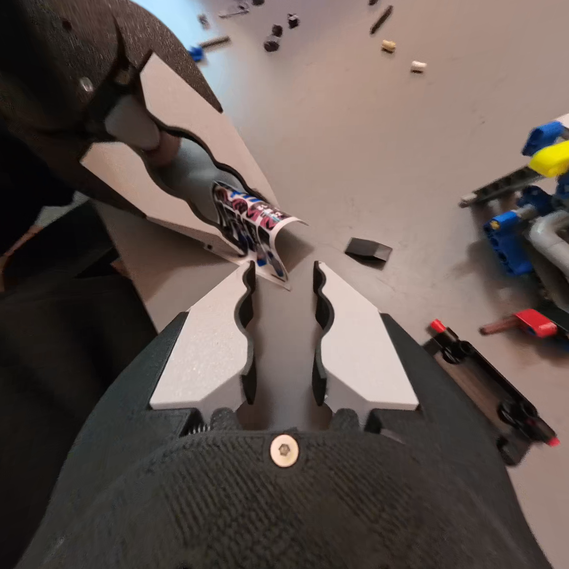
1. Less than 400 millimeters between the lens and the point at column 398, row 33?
yes
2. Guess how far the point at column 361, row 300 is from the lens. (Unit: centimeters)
10.0 centimeters
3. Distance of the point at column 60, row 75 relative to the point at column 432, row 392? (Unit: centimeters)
20.6 centimeters
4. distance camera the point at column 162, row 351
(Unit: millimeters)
76 millimeters
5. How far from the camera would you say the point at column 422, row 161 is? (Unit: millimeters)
166 millimeters
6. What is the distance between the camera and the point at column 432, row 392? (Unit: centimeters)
6.5 centimeters
